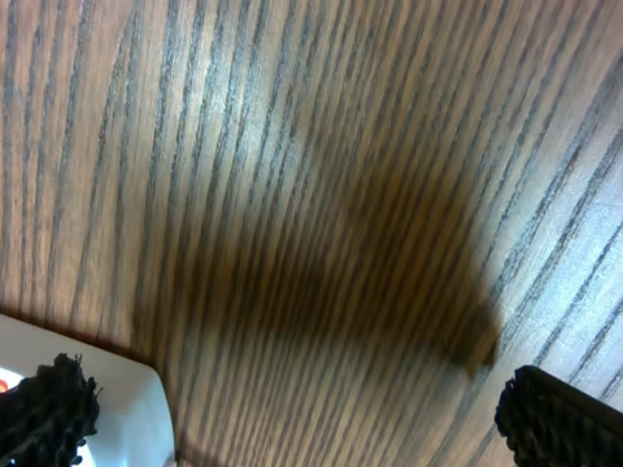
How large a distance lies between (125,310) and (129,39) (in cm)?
6.8

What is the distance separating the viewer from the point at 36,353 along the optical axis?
108mm

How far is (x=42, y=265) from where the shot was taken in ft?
0.368

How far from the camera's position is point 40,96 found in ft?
0.317

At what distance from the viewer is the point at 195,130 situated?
95 mm

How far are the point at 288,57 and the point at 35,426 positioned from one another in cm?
8.5

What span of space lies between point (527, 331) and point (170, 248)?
0.298ft

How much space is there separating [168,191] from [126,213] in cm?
1.3

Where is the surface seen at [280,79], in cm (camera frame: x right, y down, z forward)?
(-0.6, -3.3, 9.0)

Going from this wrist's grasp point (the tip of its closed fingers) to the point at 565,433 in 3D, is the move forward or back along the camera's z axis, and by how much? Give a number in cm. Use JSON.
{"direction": "back", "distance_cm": 1.8}

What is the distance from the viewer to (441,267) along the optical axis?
0.100 meters

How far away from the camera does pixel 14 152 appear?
10.2cm

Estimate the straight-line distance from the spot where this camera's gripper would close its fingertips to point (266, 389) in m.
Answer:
0.027

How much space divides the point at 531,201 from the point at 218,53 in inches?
2.96

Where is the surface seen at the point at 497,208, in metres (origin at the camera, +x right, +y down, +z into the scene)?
(0.041, -0.006, 0.094)

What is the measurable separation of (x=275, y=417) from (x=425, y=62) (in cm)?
10.0

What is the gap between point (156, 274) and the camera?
0.109 m

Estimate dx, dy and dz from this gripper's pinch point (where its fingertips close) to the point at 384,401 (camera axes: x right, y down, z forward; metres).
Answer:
(0.021, 0.011, 0.019)

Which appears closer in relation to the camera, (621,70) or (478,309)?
(621,70)

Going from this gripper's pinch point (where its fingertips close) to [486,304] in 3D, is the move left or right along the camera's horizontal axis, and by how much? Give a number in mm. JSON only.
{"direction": "right", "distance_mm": 43}

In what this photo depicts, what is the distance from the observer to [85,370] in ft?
0.354

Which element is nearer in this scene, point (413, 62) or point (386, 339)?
point (413, 62)

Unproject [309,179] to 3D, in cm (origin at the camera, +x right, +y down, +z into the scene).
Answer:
(0.0, -1.2, 9.6)

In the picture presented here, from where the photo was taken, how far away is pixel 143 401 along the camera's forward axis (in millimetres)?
108

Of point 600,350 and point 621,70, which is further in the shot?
point 600,350
